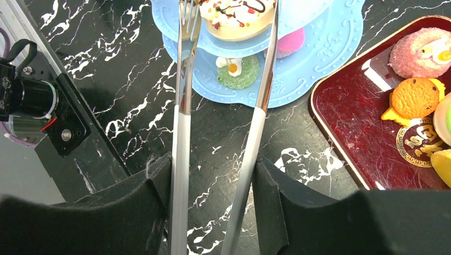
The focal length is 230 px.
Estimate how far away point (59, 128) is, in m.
0.388
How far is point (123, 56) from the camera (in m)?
0.368
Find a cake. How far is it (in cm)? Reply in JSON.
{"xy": [420, 54], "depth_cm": 23.2}
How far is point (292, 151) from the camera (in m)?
0.292
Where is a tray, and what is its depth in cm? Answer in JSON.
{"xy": [387, 158], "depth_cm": 26.2}
